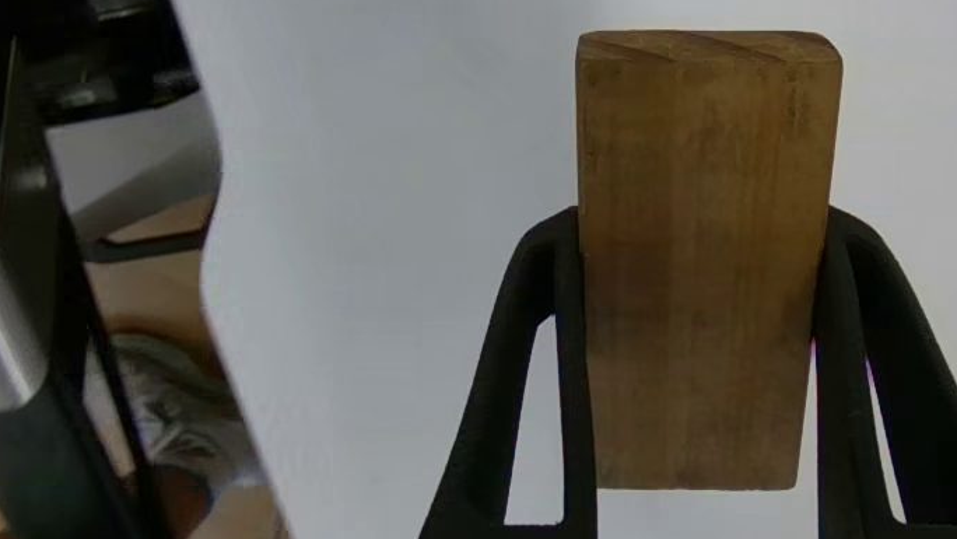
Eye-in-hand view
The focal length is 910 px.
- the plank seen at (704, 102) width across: 2.6cm
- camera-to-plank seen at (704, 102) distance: 9.3cm
